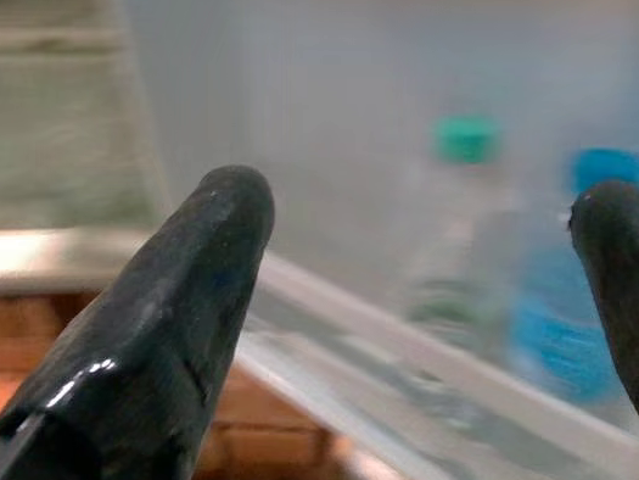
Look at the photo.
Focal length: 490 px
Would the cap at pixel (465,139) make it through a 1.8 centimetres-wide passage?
No.
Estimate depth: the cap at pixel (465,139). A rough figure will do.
24 centimetres.
